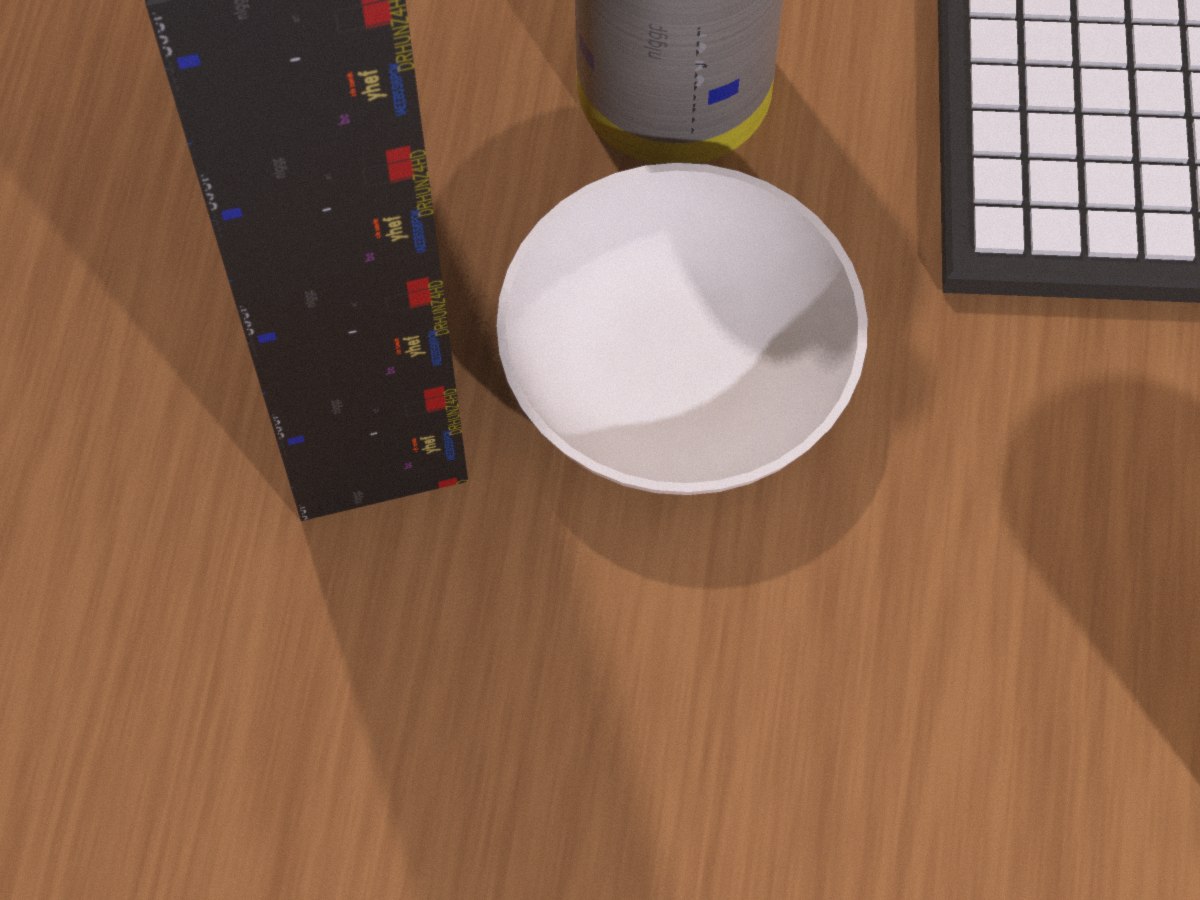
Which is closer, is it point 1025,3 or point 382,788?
point 382,788

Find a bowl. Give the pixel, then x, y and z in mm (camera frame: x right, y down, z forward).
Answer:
(682, 328), at (28, -41, 797)

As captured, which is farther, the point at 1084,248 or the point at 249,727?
the point at 1084,248

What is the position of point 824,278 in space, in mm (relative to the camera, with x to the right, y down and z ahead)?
(74, -57, 785)

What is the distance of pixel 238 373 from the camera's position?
79.4 centimetres

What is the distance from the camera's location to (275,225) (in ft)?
1.984

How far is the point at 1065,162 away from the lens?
0.808 metres

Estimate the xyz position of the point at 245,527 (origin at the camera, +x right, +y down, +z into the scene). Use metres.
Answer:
(-0.115, 0.025, 0.771)

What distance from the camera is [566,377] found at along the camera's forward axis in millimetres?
785

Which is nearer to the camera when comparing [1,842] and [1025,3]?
[1,842]

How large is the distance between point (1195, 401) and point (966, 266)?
88mm

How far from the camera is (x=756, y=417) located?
0.782m

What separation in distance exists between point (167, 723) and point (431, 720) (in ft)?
0.272

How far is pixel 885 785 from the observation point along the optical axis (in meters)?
0.735

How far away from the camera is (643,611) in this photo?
75.9 centimetres

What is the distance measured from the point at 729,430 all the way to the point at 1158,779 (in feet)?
0.577

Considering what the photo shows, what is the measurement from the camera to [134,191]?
2.704 feet

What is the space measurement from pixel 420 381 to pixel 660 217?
0.135 m
